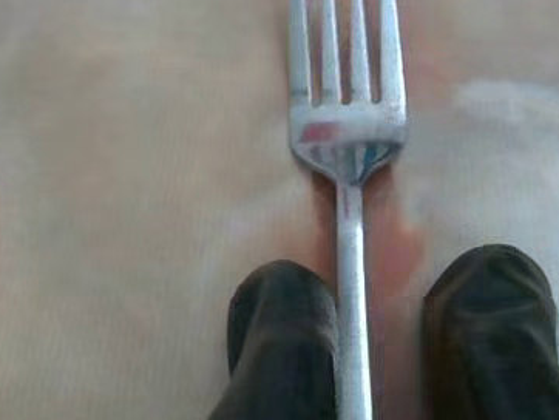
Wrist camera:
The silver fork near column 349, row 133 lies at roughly 12.0 cm from the camera.
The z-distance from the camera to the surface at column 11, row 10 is 15.7 cm.
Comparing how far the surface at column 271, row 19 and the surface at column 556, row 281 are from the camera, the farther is the surface at column 271, row 19.
